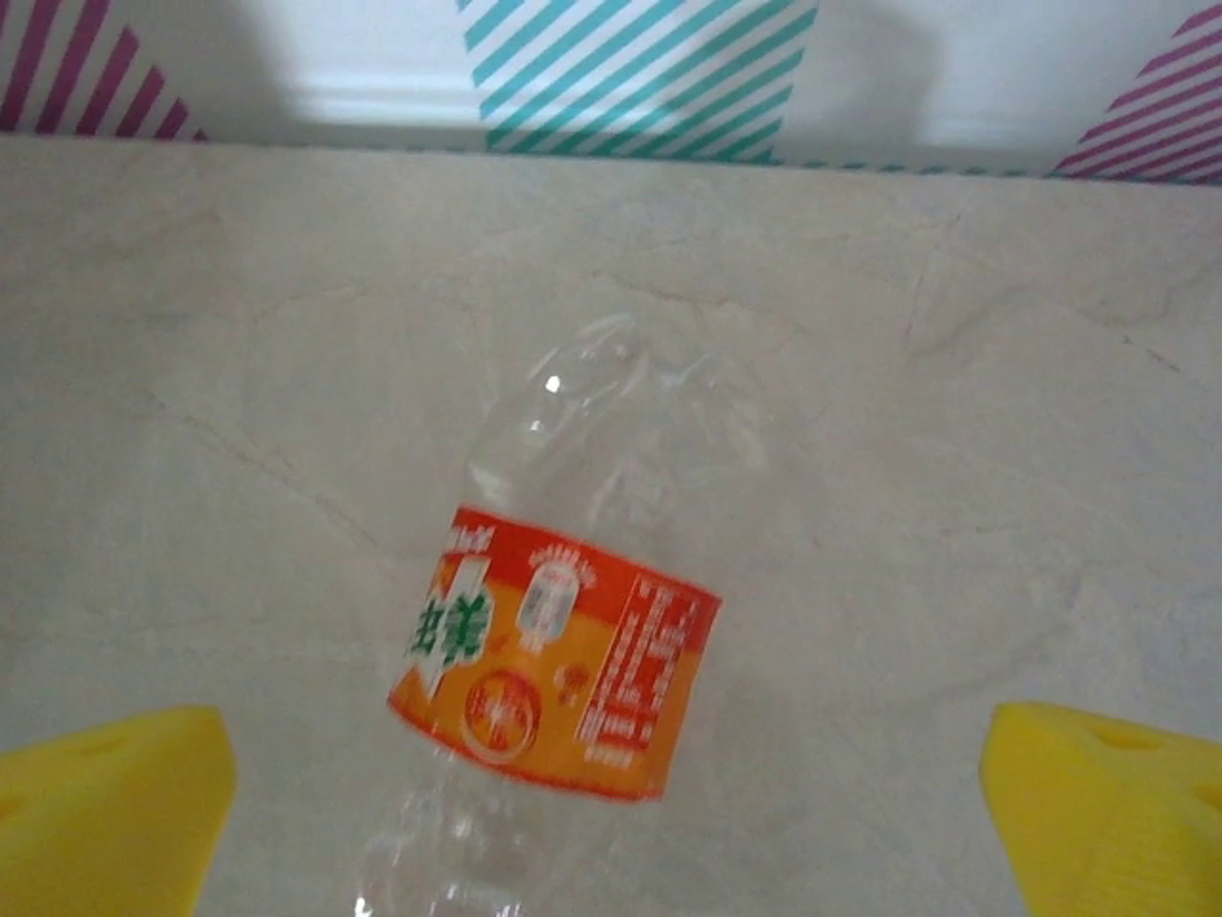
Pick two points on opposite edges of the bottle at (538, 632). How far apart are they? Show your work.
Physical span ≈ 5.3 cm
Edges: (431, 594), (691, 687)
Apparent span = sqrt((691 - 431)^2 + (687 - 594)^2) = 276 px
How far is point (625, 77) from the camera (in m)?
0.201
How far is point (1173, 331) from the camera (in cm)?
20.5
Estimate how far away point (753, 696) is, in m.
0.180
